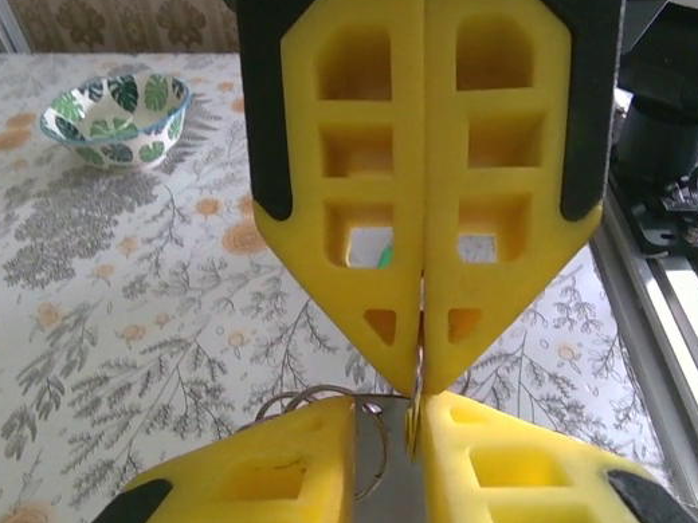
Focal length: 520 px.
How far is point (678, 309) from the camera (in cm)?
33.8
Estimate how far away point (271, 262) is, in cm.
37.7
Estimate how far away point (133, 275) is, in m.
0.370
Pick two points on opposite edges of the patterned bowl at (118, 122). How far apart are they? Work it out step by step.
True span ≈ 11.3 cm
Edges: (41, 129), (183, 116)
Apparent span = √((183 − 41)² + (129 − 116)²) = 143 px
